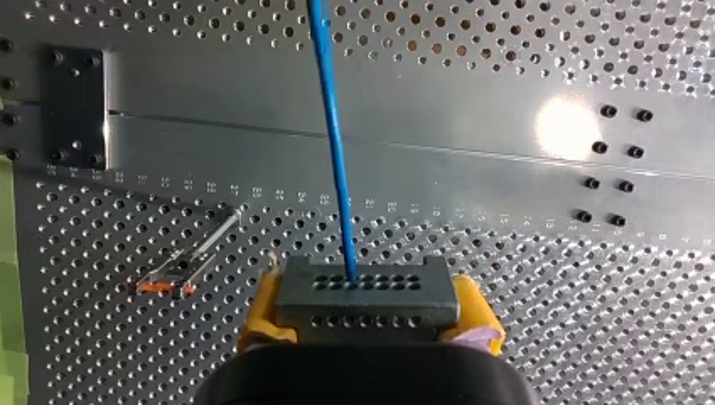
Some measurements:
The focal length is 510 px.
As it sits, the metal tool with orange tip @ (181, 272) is sixteen centimetres tall.
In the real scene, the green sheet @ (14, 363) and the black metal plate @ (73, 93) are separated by twenty-eight centimetres, point to point.
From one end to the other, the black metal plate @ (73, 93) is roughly ten centimetres.
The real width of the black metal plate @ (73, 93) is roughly five centimetres.
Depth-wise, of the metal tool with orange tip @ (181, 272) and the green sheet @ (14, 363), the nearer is the metal tool with orange tip.
